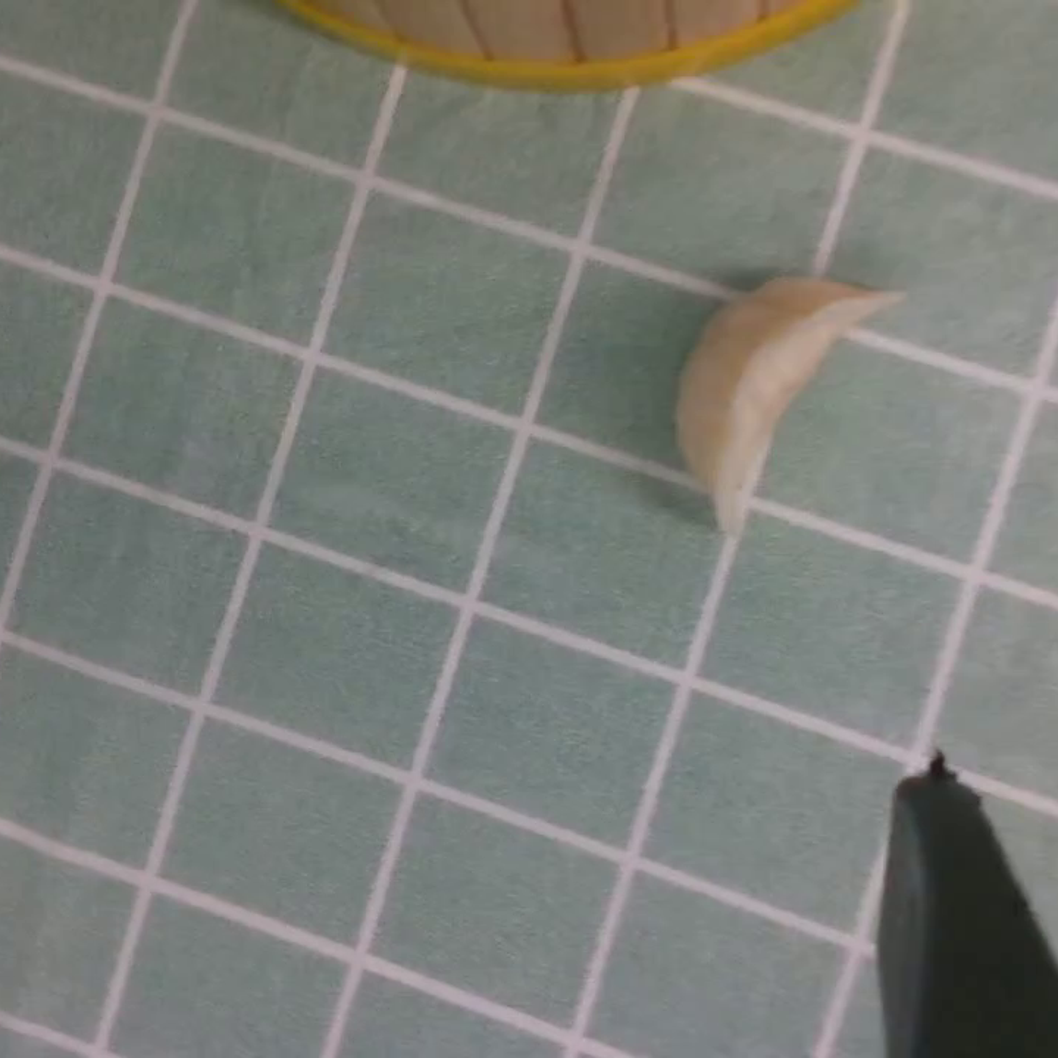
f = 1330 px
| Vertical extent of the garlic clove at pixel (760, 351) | 2.9 cm |
